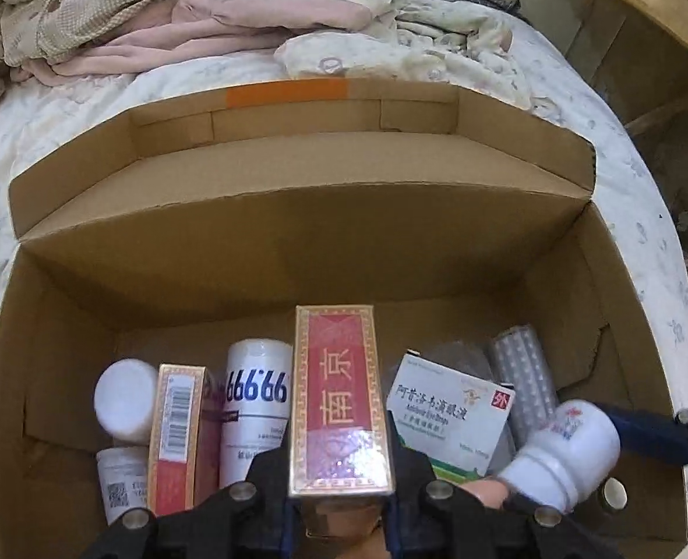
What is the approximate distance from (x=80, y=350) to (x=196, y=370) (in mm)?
76

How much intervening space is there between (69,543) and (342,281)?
0.644 feet

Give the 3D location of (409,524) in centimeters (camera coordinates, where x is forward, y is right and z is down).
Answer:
(6.6, 1.5, 5.4)

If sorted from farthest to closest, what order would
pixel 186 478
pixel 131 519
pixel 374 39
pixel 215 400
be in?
pixel 374 39, pixel 215 400, pixel 186 478, pixel 131 519

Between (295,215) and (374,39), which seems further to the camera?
(374,39)

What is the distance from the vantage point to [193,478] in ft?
0.382

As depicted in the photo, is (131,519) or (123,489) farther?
(123,489)

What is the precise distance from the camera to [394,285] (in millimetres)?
199

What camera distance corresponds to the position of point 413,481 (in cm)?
7.9

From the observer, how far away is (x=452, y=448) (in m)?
0.136

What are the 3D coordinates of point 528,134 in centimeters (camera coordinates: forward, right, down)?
(19.1, 11.4, -9.4)

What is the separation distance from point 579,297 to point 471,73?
26.7 centimetres

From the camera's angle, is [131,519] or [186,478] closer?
[131,519]

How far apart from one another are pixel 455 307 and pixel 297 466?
0.162 m

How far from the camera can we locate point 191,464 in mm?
120

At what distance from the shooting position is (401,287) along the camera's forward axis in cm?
20.2

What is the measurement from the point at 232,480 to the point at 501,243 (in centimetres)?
17.2

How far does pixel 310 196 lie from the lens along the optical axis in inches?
5.45

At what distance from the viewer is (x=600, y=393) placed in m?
0.145

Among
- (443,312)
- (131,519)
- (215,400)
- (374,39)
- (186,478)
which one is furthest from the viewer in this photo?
(374,39)

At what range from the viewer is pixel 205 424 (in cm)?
13.4

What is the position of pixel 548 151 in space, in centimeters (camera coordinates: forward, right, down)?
(17.6, 11.8, -7.8)

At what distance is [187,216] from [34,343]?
9.3 centimetres
